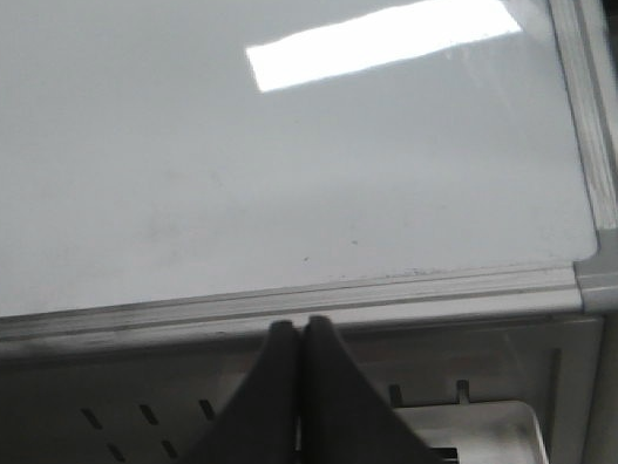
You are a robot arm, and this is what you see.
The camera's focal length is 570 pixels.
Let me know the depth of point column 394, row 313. About 0.24 m
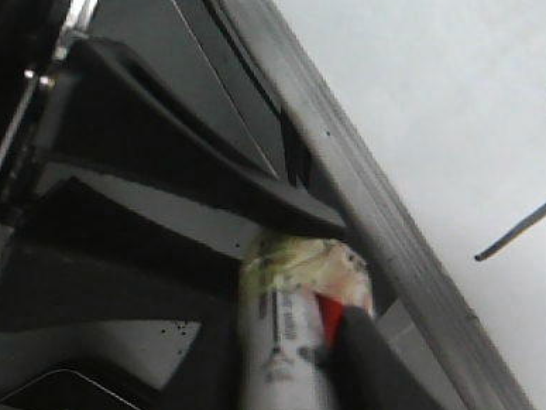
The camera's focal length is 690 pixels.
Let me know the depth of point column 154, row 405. About 0.09 m
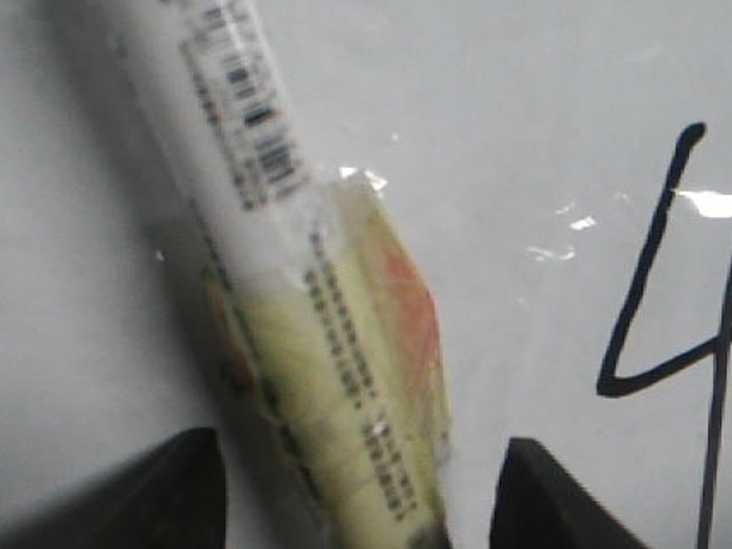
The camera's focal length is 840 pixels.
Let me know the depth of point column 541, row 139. About 0.13 m
